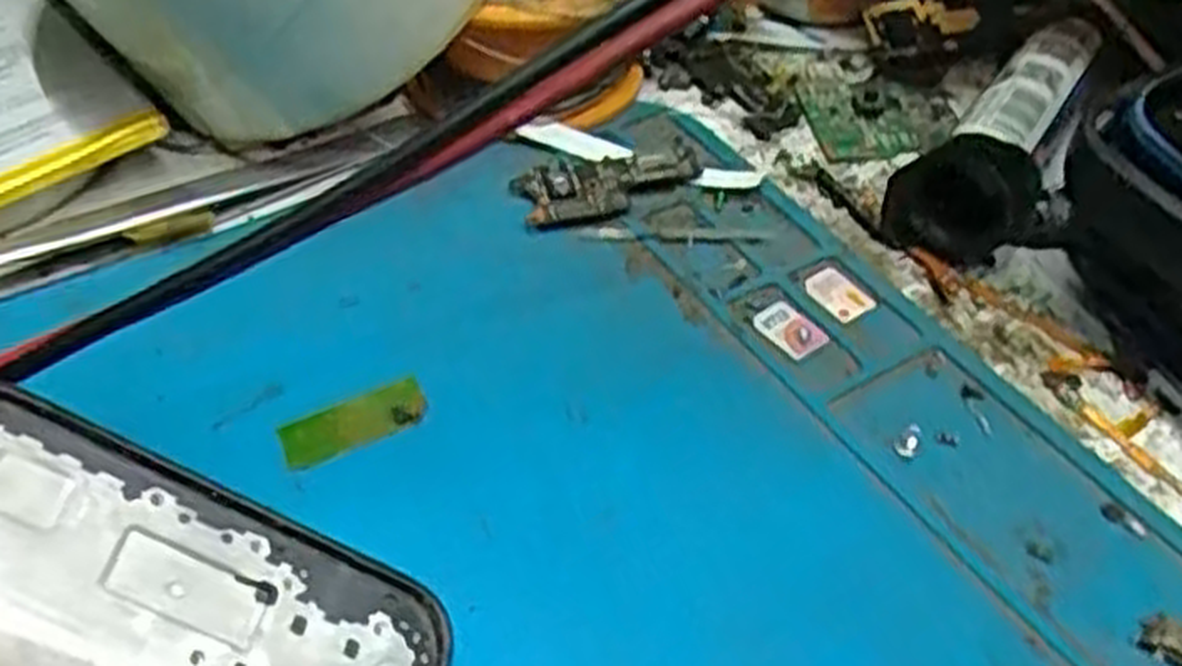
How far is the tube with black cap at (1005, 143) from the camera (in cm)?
22.5
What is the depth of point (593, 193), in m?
0.224
